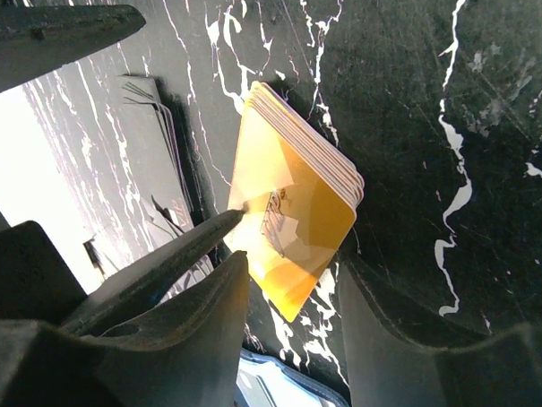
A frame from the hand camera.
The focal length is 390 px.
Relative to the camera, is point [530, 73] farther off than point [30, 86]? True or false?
false
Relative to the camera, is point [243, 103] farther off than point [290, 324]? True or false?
false
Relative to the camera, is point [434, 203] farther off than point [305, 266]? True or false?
false
